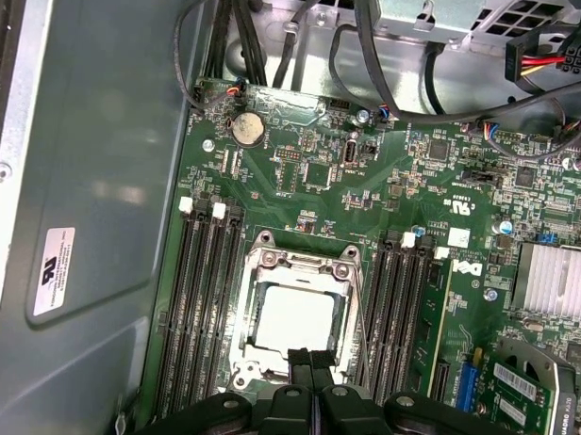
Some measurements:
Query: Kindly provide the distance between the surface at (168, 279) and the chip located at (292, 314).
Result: Approximately 83 millimetres.
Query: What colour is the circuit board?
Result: The circuit board is green.
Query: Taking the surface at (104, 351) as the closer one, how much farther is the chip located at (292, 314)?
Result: Something like 45 millimetres.
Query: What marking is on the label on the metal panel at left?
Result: The label has a black UL-style logo and some small print.
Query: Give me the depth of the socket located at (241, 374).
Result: The camera is 235 millimetres from the socket located at (241, 374).
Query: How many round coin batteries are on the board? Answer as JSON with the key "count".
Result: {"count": 1}
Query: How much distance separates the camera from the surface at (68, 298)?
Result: Estimated at 141 millimetres.
